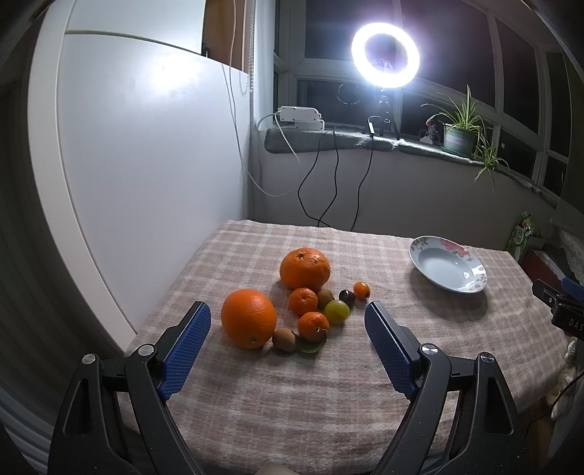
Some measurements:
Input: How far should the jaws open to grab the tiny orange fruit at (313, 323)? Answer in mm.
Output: 37 mm
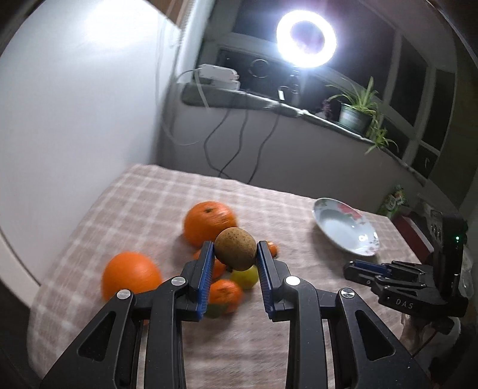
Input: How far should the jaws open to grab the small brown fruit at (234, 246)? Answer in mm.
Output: 27 mm
